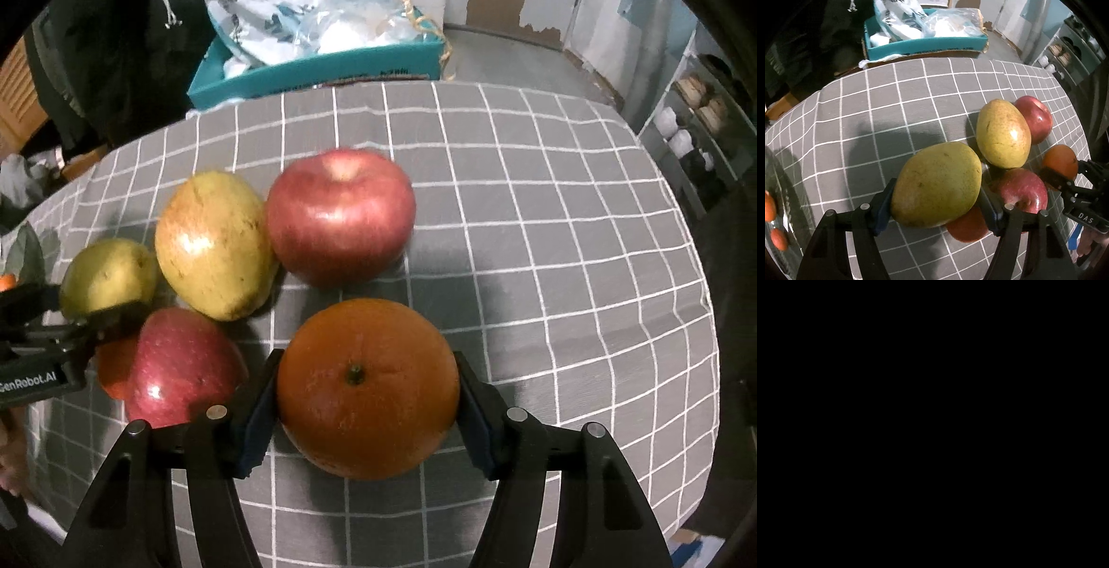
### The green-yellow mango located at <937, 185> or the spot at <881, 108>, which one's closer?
the green-yellow mango located at <937, 185>

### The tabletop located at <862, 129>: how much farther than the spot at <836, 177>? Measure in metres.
0.029 m

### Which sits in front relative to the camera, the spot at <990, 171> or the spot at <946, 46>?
the spot at <990, 171>

